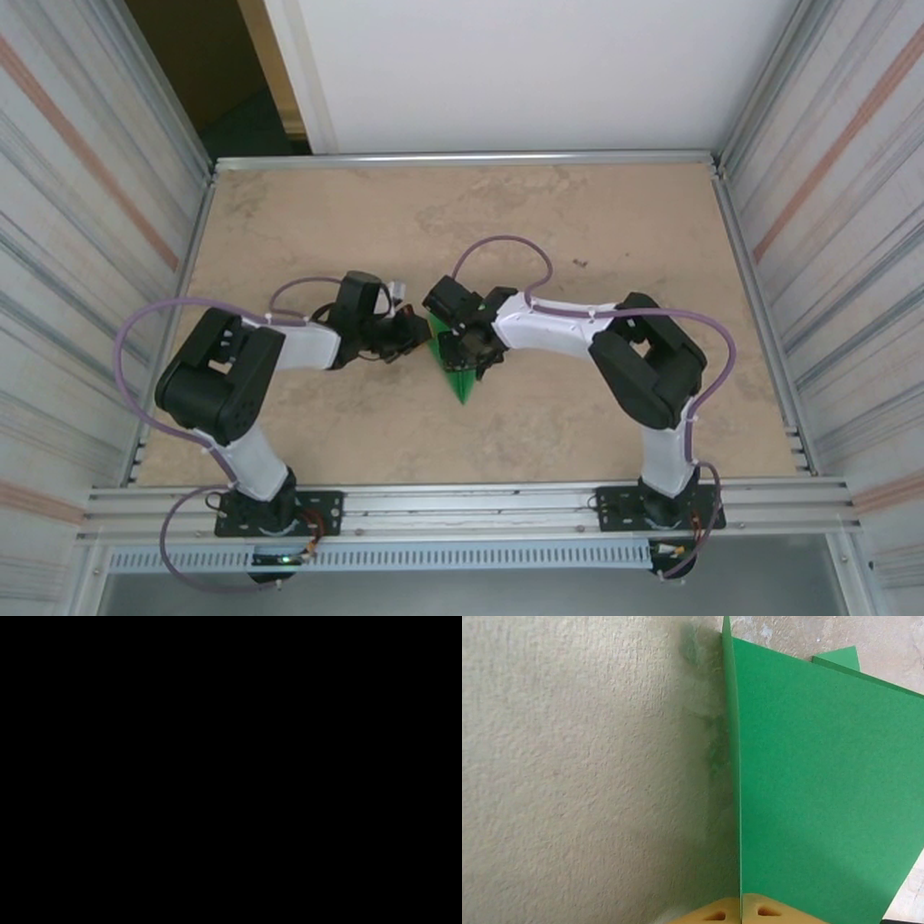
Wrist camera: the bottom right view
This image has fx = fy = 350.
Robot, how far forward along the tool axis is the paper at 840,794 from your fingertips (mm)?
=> 27 mm
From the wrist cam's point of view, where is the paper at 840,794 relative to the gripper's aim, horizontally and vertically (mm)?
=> right by 31 mm and up by 21 mm
